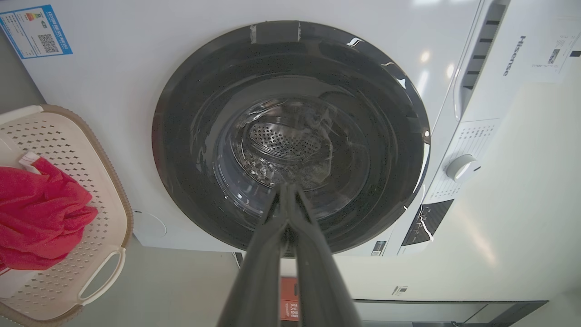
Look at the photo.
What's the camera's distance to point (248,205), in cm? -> Point (248,205) sits about 50.9 cm away.
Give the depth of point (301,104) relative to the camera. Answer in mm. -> Estimated at 386 mm.
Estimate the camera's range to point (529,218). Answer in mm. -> That's 633 mm.
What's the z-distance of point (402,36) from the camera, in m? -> I'd say 0.296 m.
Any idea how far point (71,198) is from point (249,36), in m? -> Around 0.428 m.
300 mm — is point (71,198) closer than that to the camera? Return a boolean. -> false
